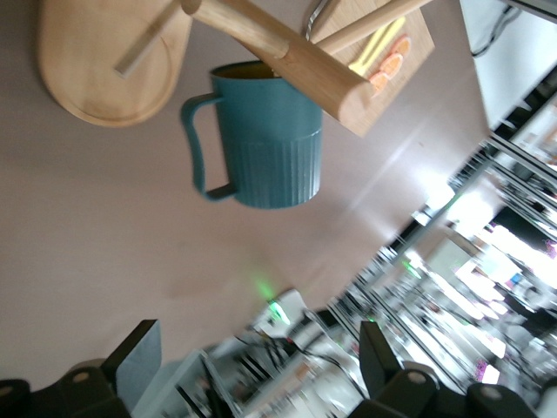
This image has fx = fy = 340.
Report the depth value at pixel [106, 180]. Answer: 46.2 cm
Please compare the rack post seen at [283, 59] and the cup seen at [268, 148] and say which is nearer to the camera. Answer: the rack post
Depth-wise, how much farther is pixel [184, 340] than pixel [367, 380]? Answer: 86.2 cm
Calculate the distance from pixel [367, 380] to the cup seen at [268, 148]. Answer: 15.1 cm
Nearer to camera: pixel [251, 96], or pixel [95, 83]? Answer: pixel [251, 96]
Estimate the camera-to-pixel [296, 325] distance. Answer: 130.9 cm
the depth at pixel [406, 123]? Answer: 92.4 cm
